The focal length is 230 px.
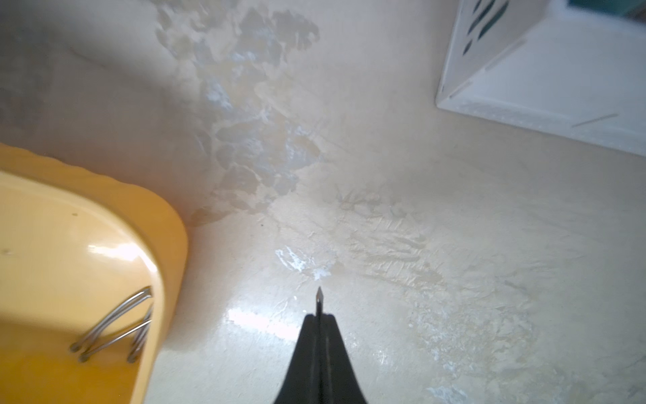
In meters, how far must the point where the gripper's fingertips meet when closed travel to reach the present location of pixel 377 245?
0.096

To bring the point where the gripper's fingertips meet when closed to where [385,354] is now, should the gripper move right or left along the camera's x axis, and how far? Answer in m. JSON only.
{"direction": "right", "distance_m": 0.053}

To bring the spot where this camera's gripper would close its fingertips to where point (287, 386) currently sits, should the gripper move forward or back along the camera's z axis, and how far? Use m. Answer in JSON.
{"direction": "back", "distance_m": 0.034}

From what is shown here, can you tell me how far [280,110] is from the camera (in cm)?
17.9

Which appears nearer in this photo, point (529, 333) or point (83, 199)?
point (83, 199)

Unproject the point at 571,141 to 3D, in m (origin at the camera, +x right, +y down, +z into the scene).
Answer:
(0.187, -0.040, 0.167)

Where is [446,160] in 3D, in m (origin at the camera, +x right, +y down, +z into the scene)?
(0.097, -0.028, 0.173)

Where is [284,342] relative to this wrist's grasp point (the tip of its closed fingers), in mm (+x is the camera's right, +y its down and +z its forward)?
(-29, 58, 90)

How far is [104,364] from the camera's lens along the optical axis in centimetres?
18.1

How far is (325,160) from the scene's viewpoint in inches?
7.02

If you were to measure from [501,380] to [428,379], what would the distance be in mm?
56

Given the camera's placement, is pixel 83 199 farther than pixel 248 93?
No

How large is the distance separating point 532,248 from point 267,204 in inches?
8.12

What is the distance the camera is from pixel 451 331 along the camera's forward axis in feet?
0.584

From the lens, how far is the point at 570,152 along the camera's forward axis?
168mm

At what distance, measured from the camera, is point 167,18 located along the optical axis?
18.1cm

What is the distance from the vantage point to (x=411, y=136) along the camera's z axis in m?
0.174

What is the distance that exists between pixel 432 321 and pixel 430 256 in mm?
48

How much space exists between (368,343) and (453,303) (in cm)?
7.3

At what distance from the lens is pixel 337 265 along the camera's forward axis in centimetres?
18.1

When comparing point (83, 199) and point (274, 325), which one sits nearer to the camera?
point (83, 199)

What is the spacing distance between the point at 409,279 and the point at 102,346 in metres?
0.254

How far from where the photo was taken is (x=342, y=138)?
0.177m

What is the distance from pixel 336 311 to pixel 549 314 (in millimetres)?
163

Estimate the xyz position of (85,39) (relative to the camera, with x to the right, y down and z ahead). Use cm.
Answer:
(-19.1, -12.2, 18.6)
